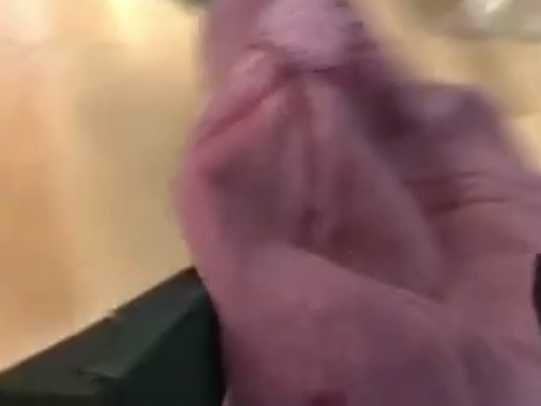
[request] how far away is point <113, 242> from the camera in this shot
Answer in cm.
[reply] about 19.4 cm
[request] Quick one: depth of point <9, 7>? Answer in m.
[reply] about 0.226 m
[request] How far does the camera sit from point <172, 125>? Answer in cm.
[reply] about 22.5 cm
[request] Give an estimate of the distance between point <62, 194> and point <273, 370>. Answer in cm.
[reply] about 13.2 cm
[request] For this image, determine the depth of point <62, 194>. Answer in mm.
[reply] about 197 mm
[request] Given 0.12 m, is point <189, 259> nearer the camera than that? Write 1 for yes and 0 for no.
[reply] 0
